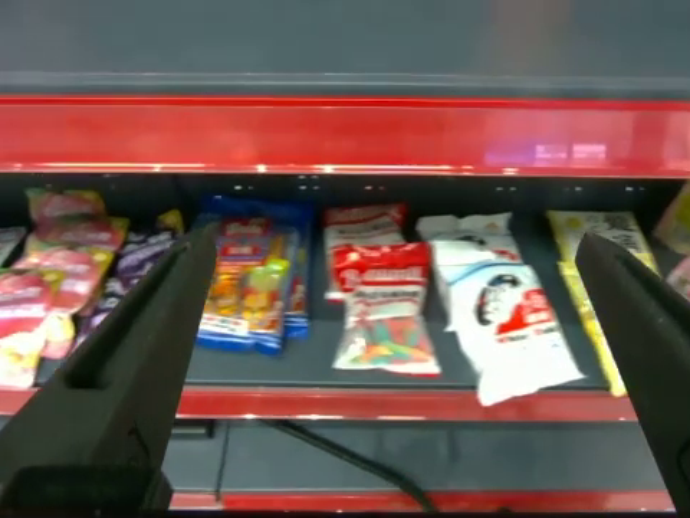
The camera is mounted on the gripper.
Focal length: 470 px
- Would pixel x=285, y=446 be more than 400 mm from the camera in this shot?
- yes
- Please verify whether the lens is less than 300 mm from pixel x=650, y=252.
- no
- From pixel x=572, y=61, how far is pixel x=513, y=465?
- about 654 mm
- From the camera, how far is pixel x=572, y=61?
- about 217 mm
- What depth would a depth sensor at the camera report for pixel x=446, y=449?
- about 720 mm
